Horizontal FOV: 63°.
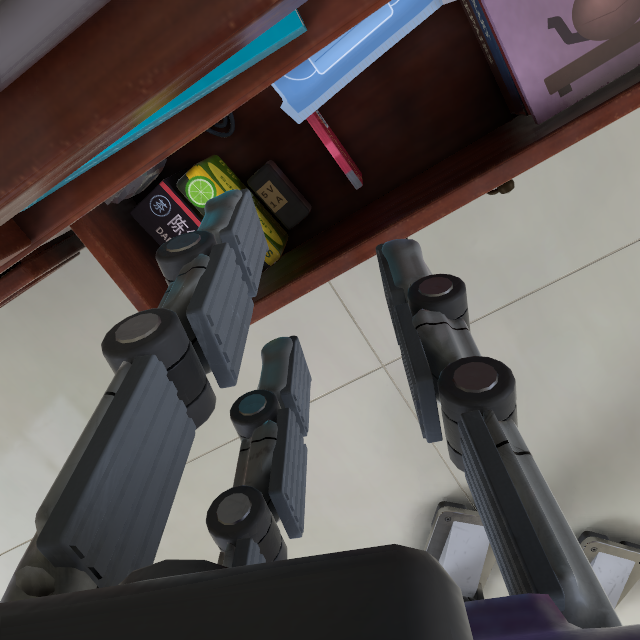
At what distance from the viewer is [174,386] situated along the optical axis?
3.68 inches

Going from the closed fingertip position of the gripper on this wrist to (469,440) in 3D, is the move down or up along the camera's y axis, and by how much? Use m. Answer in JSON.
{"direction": "down", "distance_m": 0.023}

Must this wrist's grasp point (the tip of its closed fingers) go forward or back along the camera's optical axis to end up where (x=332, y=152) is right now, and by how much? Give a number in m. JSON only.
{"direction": "forward", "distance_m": 0.219}

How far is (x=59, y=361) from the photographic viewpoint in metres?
0.668

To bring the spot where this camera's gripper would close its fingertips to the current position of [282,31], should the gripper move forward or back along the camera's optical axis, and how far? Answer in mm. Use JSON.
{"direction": "forward", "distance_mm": 103}

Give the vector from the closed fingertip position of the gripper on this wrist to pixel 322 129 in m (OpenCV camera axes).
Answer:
(-0.002, -0.132, 0.213)

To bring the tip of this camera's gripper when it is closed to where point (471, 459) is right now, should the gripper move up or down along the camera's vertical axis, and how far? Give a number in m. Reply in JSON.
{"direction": "down", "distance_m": 0.026}

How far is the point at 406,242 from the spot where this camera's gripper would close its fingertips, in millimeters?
32

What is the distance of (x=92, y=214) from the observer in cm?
38.3

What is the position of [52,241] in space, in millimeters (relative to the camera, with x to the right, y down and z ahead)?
(-216, -64, 425)

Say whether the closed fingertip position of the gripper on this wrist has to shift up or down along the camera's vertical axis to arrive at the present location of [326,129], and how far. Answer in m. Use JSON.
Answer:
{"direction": "up", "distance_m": 0.137}

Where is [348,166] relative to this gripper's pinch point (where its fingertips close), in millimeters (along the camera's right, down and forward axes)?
(16, -109, 222)

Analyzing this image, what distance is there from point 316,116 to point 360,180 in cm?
5.4

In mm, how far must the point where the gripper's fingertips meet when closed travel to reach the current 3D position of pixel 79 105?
99

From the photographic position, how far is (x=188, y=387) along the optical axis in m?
0.099

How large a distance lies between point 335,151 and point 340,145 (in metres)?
0.036

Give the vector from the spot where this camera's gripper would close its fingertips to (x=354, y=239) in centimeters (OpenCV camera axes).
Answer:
(2.0, -5.6, 21.4)

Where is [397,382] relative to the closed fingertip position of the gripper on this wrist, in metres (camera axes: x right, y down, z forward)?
(0.092, 0.078, 0.497)

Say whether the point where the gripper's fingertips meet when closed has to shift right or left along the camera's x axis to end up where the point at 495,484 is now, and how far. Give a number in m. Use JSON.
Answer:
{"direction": "right", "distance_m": 0.024}

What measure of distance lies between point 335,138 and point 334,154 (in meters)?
0.035
